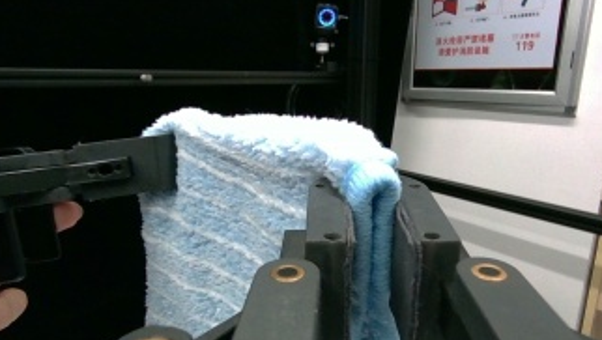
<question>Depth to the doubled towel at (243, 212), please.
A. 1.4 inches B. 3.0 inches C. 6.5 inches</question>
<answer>C</answer>
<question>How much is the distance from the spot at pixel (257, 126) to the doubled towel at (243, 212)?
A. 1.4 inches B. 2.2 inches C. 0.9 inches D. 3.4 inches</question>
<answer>A</answer>
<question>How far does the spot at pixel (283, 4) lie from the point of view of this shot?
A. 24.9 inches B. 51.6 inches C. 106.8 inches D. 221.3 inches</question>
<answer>B</answer>
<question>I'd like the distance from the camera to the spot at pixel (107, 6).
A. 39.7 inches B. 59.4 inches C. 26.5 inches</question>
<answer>A</answer>
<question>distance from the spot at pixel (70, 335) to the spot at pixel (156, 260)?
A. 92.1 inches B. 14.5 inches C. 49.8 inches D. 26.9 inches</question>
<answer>C</answer>
